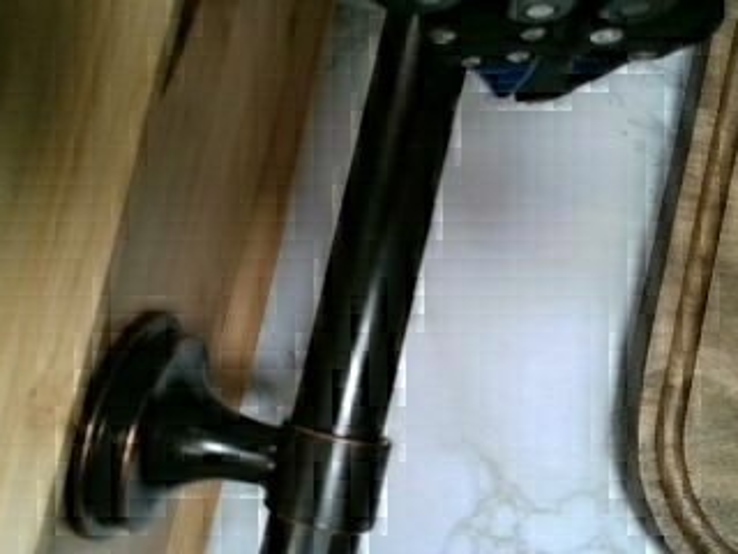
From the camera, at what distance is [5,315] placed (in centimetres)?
11.9

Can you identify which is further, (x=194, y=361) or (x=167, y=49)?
(x=194, y=361)

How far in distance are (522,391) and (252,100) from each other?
0.425 ft

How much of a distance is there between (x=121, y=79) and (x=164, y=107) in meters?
0.011

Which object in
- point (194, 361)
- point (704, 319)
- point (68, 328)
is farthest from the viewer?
point (704, 319)

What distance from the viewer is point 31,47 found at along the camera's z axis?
12.2 centimetres

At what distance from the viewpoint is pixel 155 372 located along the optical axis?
5.68 inches

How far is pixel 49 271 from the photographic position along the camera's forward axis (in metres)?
0.119

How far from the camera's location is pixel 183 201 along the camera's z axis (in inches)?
6.14

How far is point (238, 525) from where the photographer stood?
240mm

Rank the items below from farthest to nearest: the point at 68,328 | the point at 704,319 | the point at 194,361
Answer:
the point at 704,319 → the point at 194,361 → the point at 68,328

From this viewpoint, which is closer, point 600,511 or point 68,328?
point 68,328

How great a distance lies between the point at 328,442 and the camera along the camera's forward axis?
0.148m

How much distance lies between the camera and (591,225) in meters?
0.245

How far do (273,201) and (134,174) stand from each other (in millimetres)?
115

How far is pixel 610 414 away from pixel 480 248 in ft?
0.230

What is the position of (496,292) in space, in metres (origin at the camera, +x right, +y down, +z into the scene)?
(0.044, 0.005, 0.245)

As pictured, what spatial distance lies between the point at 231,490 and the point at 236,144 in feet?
0.390

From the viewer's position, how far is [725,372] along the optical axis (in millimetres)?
224

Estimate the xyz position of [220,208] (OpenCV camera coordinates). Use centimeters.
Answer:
(-3.9, -1.8, 18.8)

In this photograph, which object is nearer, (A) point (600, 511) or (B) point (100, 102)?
(B) point (100, 102)

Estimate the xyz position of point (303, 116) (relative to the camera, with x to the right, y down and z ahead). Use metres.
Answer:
(-0.023, -0.056, 0.246)
